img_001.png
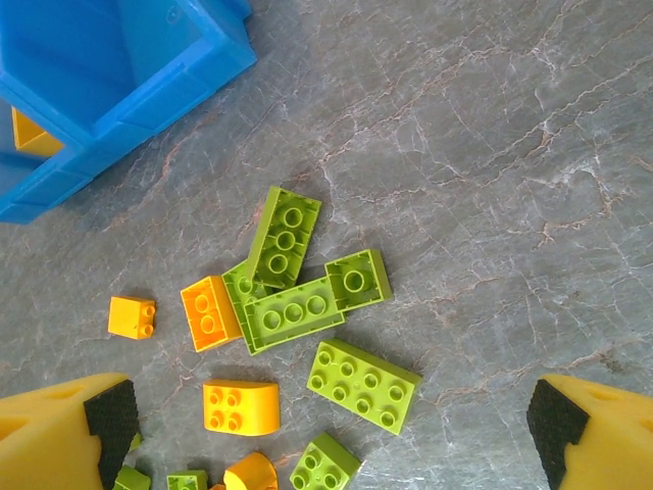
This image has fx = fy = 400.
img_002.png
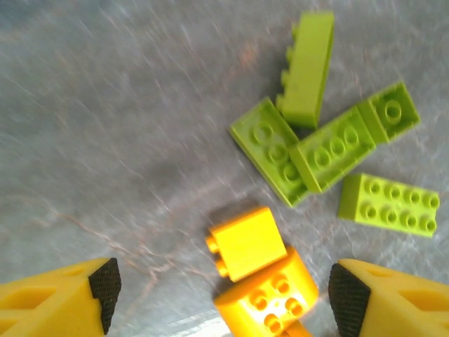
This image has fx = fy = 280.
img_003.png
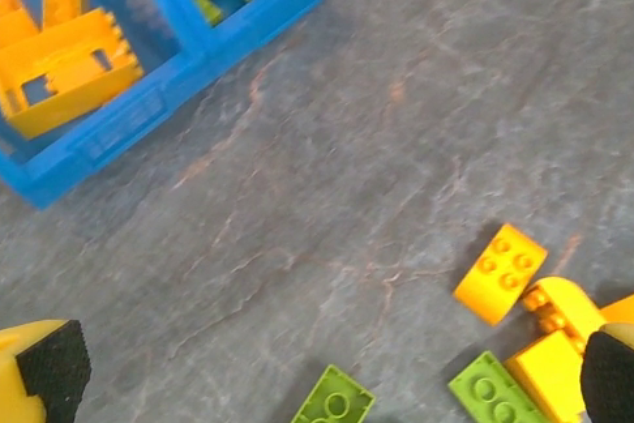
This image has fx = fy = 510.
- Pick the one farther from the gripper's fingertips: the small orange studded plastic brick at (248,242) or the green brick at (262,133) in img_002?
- The green brick
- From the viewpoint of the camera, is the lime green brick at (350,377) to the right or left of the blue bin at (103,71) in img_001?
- Right
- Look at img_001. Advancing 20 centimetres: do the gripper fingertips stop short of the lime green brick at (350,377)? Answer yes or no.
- No
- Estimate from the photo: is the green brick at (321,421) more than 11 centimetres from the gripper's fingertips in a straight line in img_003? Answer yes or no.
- Yes
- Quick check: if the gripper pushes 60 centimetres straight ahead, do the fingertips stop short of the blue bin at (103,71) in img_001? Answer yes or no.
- No
